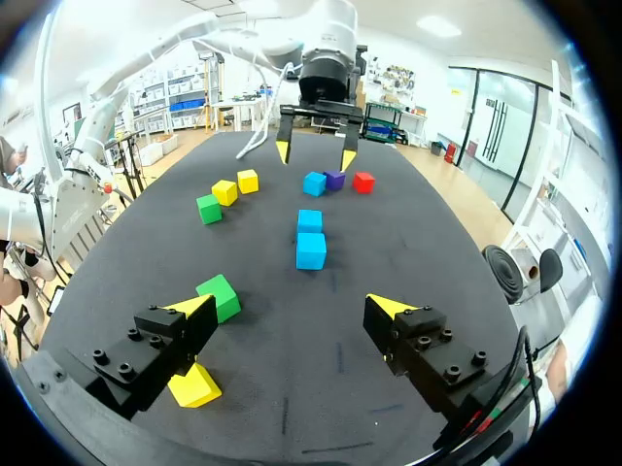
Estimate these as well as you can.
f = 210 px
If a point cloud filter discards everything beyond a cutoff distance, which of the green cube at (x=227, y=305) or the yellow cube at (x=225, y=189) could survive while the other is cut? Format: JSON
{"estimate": "the green cube"}
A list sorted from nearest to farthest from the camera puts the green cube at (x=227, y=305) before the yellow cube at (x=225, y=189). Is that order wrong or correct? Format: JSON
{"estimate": "correct"}
